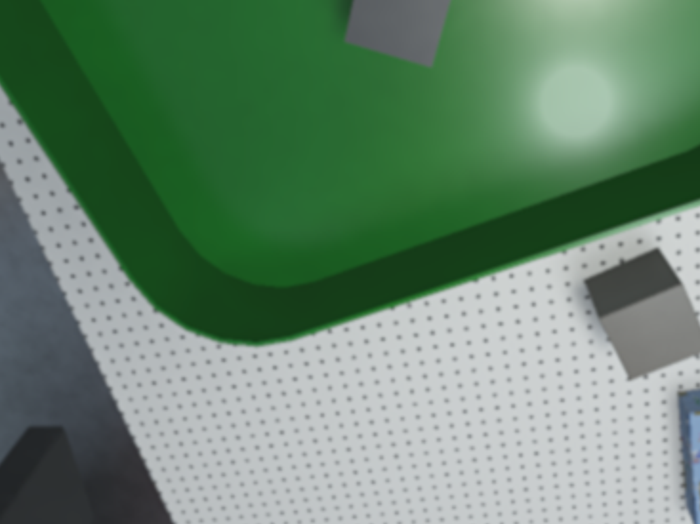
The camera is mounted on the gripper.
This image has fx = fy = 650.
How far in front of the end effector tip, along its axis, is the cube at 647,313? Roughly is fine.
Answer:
20 cm.
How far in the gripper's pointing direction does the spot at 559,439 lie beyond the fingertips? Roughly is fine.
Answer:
24 cm.
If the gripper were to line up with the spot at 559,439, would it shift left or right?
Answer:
Right.
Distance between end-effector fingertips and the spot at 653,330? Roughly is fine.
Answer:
25 cm.
